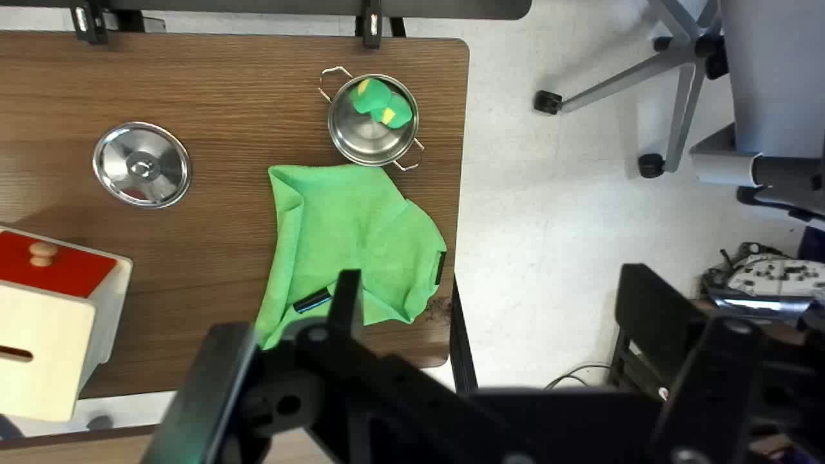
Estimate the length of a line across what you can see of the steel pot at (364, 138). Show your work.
Physical span: about 10.4 cm
Edges: (368, 166), (377, 74)
Apparent span = sqrt((377 - 368)^2 + (166 - 74)^2) = 92 px
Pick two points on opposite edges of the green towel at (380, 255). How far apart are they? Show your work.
Physical span: about 21.7 cm
Edges: (273, 257), (445, 254)
Apparent span = sqrt((445 - 273)^2 + (257 - 254)^2) = 172 px
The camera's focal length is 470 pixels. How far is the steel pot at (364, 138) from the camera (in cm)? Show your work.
Distance = focal length * physical span / apparent span = 470 * 10.4 / 92 = 53.1 cm
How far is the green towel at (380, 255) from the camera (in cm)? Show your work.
Distance = focal length * physical span / apparent span = 470 * 21.7 / 172 = 59.3 cm
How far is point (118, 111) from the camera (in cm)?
50.7
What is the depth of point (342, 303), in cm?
13.0
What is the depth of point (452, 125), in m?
0.568
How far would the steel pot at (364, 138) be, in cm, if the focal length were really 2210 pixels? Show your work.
Distance = focal length * physical span / apparent span = 2210 * 10.4 / 92 = 249.8 cm
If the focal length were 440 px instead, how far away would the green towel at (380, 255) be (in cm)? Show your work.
Distance = focal length * physical span / apparent span = 440 * 21.7 / 172 = 55.5 cm
